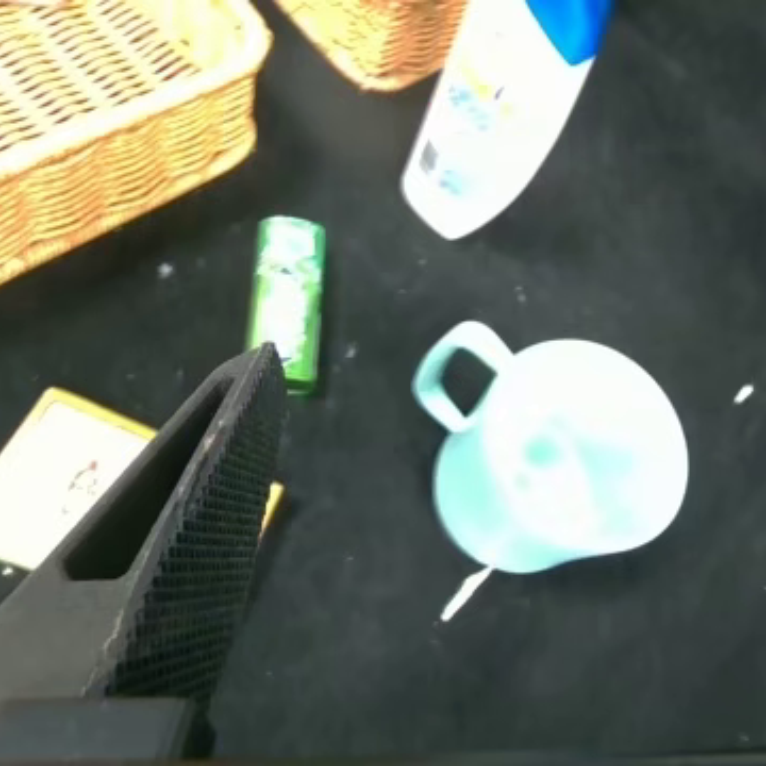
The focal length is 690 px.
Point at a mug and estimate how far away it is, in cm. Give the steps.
Location: (564, 458)
Edge pixels: (535, 345), (577, 558)
Size in pixels = √((577 - 535)² + (558 - 345)²) = 217 px
Physical size ≈ 7.6 cm
Distance from the camera = focal length × physical size / size in pixels = 690 × 7.6 / 217 = 24.2 cm
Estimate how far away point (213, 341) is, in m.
0.31
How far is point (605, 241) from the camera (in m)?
0.41
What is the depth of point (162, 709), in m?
0.06
